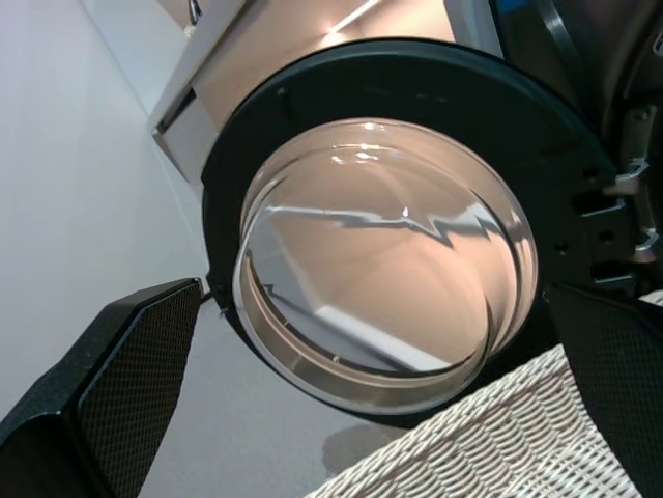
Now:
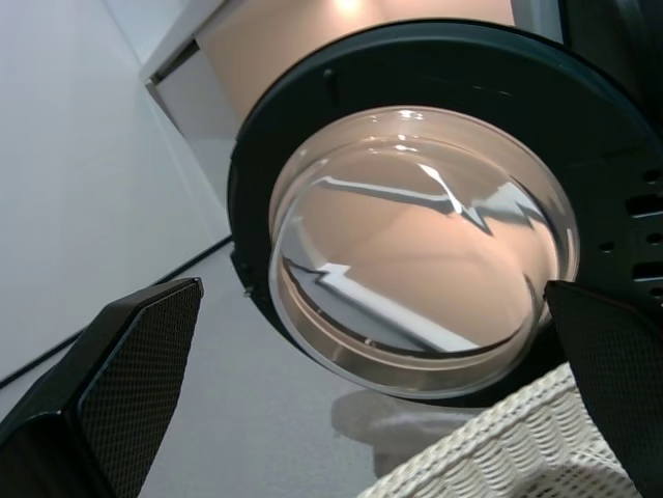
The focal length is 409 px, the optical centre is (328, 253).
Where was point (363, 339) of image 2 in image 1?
[331, 356]
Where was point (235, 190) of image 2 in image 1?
[207, 210]
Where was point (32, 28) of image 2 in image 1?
[49, 86]
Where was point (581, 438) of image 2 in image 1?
[545, 443]
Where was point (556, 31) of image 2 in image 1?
[495, 48]
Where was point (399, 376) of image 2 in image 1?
[371, 393]
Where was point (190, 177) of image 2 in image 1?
[192, 221]
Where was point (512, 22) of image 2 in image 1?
[451, 40]
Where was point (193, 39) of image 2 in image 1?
[191, 88]
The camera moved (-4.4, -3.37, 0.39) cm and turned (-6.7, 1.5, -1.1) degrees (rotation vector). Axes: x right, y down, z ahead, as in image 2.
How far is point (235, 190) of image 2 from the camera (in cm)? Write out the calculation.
Same point in image 1: (207, 210)
Lens distortion: small
Corrected for the turn = (207, 210) rotated by (6.7, -1.5, 1.1) degrees = (194, 158)
Parallax in x = 194 − 235 = -41 px
Pixels from centre = 194 − 328 = -134 px
Depth = (focal length × move right − pixels from centre × move ahead) ÷ parallax = (409 × (-4.4) − (-134) × 0.39) ÷ (-41) = (-1799.6 − (-52.26)) ÷ (-41) = -1747.34 ÷ (-41) = 42.6 cm
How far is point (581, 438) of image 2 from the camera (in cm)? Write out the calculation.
Same point in image 1: (545, 443)
Lens distortion: small
Corrected for the turn = (545, 443) rotated by (6.7, -1.5, 1.1) degrees = (519, 389)
Parallax in x = 519 − 581 = -62 px
Pixels from centre = 519 − 328 = 191 px
Depth = (focal length × move right − pixels from centre × move ahead) ÷ parallax = (409 × (-4.4) − 191 × 0.39) ÷ (-62) = (-1799.6 − 74.49) ÷ (-62) = -1874.09 ÷ (-62) = 30.2 cm
